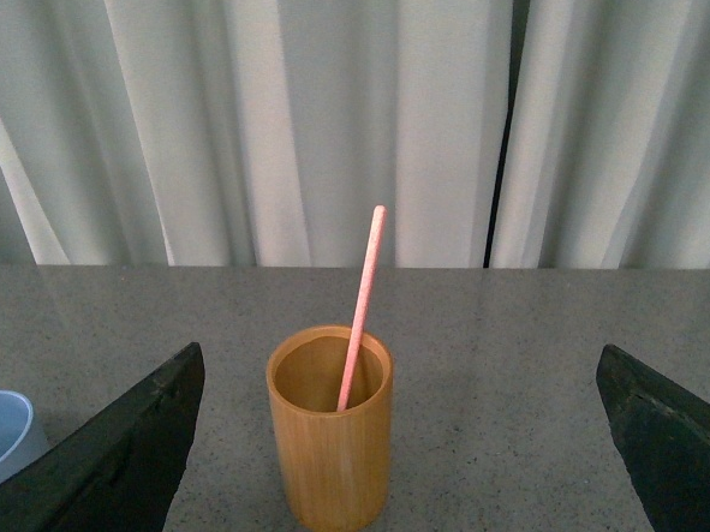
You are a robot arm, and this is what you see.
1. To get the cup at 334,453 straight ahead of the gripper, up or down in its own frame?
down
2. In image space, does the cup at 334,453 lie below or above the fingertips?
below
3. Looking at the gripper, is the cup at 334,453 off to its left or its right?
left
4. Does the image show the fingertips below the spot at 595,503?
no
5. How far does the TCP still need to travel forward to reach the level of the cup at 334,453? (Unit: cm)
11.2
